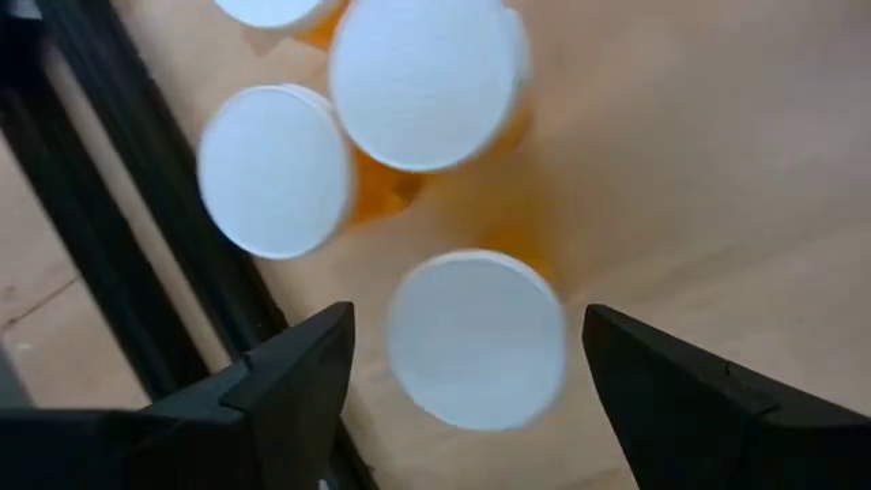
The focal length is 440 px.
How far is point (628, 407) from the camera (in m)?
0.086
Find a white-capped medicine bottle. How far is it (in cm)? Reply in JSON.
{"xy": [475, 338], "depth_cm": 10.5}
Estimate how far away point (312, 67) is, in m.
0.179
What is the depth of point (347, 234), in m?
0.188
